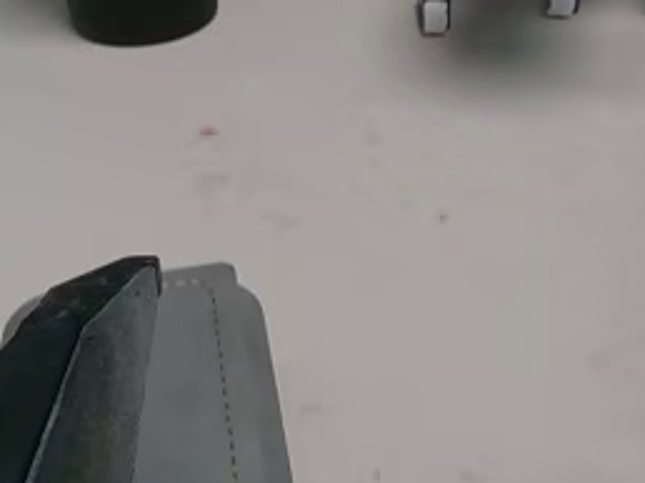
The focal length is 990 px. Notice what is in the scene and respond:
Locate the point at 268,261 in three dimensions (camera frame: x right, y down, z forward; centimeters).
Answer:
(-1.5, 0.5, 27.0)

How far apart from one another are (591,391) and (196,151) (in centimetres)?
15.2

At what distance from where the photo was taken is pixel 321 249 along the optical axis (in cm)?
27.3

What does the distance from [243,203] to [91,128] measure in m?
0.073

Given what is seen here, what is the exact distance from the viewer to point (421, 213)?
284 mm

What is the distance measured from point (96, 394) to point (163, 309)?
113 millimetres

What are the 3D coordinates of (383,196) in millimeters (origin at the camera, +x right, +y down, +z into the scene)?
(18, -13, 292)

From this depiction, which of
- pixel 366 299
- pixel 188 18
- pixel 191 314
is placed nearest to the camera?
pixel 191 314

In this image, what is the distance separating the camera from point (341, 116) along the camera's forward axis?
0.331 metres

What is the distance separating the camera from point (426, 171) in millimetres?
301

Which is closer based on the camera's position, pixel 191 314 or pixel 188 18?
pixel 191 314

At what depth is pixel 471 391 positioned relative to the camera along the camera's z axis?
0.747 ft

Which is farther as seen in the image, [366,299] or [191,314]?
[366,299]

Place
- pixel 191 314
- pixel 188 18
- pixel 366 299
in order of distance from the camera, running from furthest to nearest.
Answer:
pixel 188 18 > pixel 366 299 > pixel 191 314

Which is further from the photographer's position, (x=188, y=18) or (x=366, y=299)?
(x=188, y=18)

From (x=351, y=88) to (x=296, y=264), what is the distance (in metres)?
0.098

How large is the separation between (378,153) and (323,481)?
12.9 centimetres

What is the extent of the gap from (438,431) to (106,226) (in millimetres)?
121

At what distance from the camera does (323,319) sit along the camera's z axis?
0.821ft

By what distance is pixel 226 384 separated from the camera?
0.198m

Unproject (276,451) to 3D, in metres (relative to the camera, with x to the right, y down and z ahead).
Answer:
(-0.009, 0.040, 0.188)

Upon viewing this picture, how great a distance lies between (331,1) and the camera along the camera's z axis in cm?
40.6

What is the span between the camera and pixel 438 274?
0.860 ft
